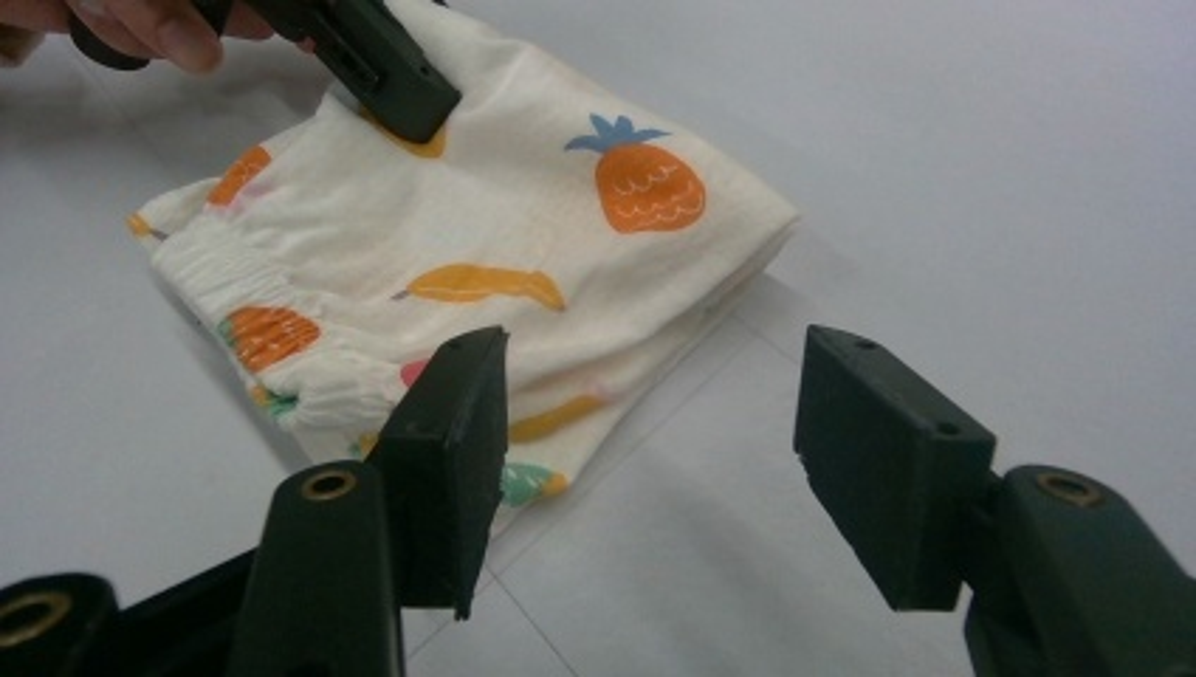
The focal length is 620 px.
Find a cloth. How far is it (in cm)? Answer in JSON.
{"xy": [537, 224], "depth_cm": 16.4}
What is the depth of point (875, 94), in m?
0.22
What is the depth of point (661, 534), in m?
0.14
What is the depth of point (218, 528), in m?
0.15
